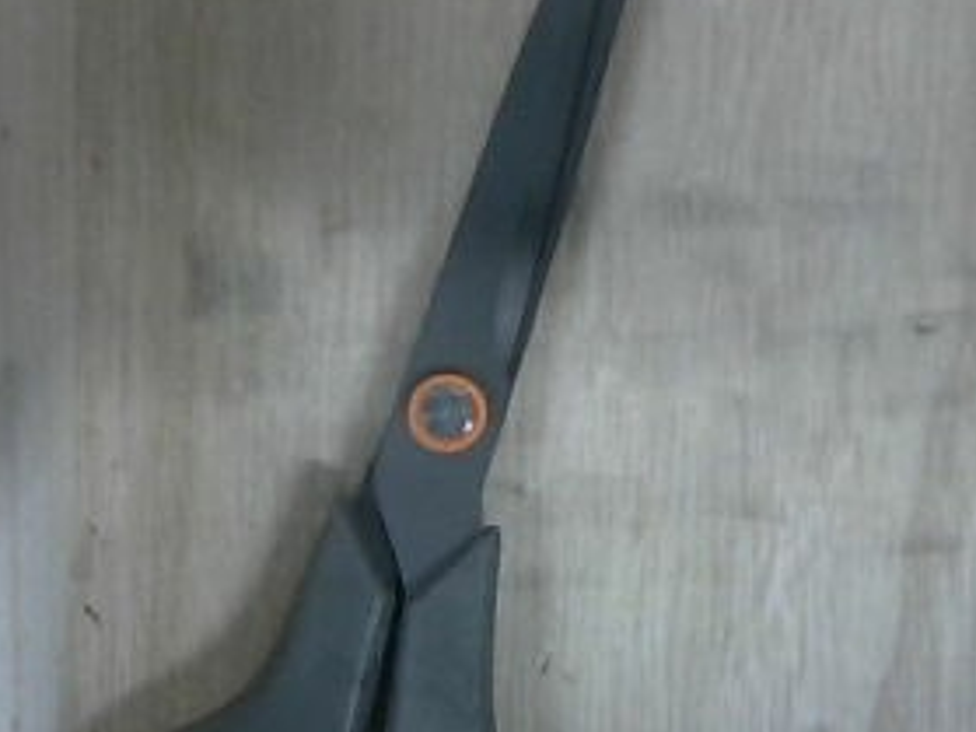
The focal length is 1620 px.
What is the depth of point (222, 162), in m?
0.22
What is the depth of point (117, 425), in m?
0.22
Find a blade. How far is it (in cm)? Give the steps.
Pixel: (481, 309)
Edges: (470, 190), (564, 216)
Size in the image = √((564 − 470)² + (216 − 190)²) = 98 px
Real size ≈ 1.3 cm
Distance from the camera = focal length × real size / size in the image = 1620 × 1.3 / 98 = 21.5 cm
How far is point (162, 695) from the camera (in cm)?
22.2
